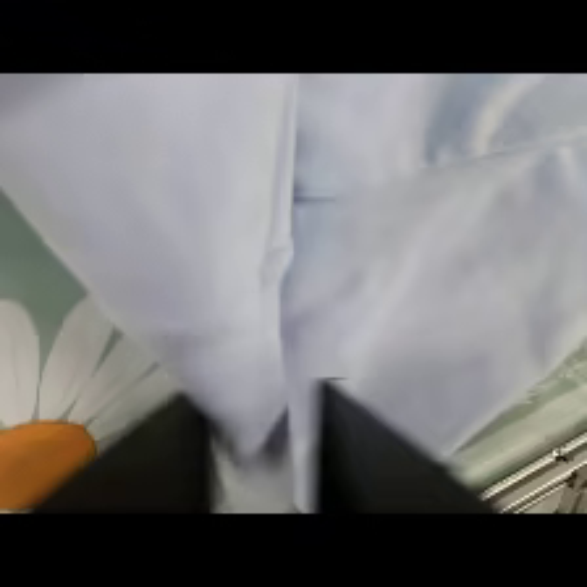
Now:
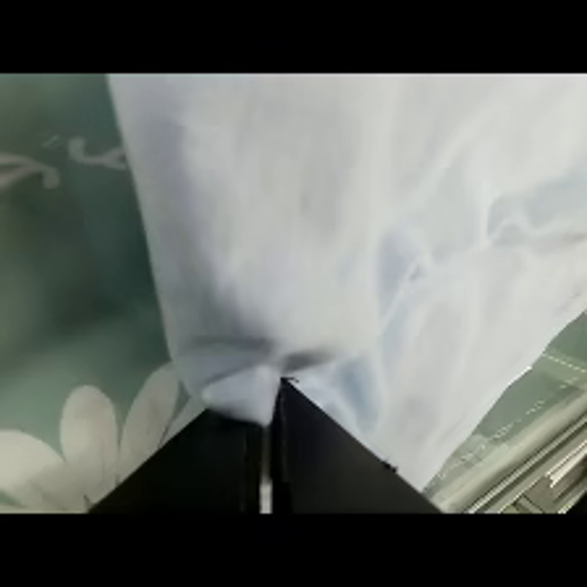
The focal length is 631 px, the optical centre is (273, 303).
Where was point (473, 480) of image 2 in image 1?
[557, 411]
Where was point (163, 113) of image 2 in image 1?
out of view
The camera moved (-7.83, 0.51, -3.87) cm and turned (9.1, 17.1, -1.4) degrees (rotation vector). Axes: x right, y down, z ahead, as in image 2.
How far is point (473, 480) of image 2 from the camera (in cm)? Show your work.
Match in image 1: (557, 411)
Lens distortion: small
Without the rotation = (557, 411) rotated by (-9.1, -17.1, 1.4) degrees = (355, 509)
Shift in x = 355 − 473 = -118 px
Pixels from centre = 355 − 273 = 82 px
Depth = (focal length × move right − pixels from centre × move ahead) ÷ shift = (631 × (-7.83) − 82 × (-3.87)) ÷ (-118) = (-4940.73 − (-317.34)) ÷ (-118) = -4623.39 ÷ (-118) = 39.2 cm
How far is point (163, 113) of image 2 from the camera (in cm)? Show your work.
Match in image 1: out of view, so can't triangulate
Depth ≈ 12.4 cm
